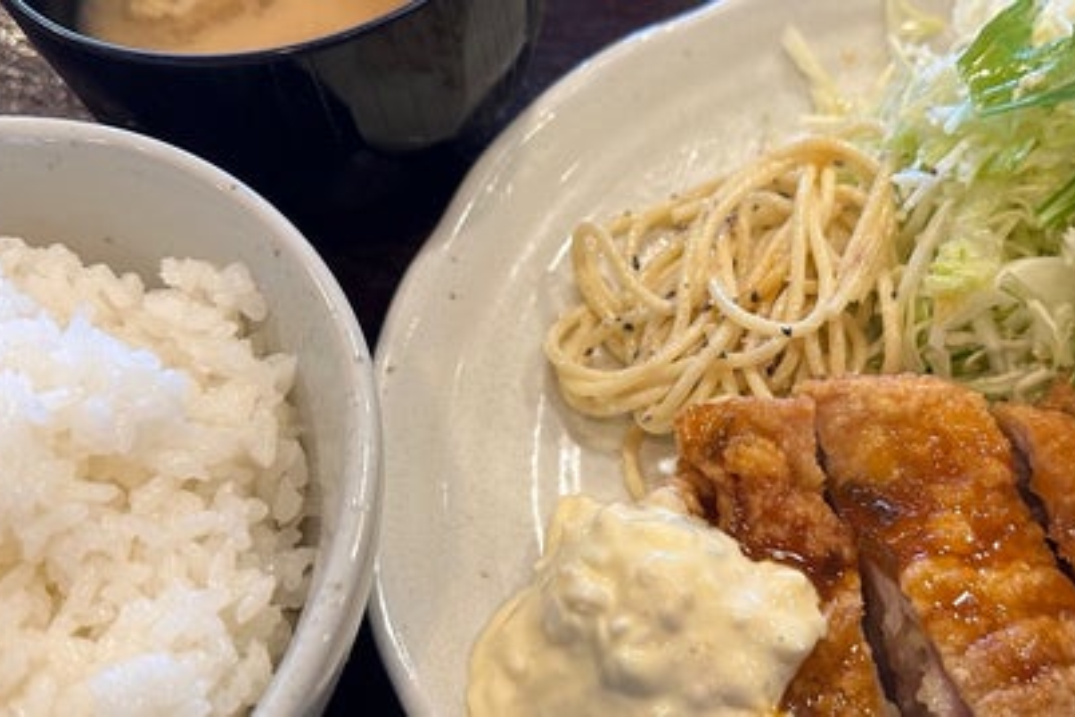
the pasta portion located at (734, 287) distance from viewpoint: 370 mm.
